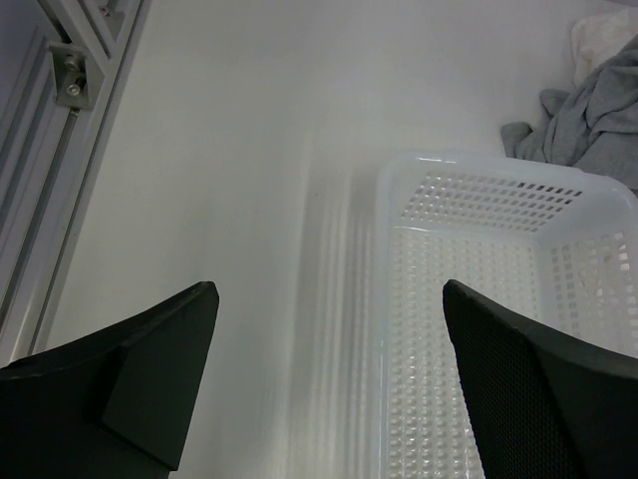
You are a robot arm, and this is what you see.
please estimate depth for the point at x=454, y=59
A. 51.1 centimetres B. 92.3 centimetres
A.
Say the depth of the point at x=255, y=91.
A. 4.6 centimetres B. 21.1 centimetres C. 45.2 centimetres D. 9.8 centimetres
C.
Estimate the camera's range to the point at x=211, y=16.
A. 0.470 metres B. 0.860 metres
A.
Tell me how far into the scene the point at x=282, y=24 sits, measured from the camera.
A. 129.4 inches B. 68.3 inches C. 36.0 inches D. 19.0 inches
D.
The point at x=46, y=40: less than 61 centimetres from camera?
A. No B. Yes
B.
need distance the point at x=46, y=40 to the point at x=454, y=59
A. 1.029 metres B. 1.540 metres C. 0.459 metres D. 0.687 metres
C.
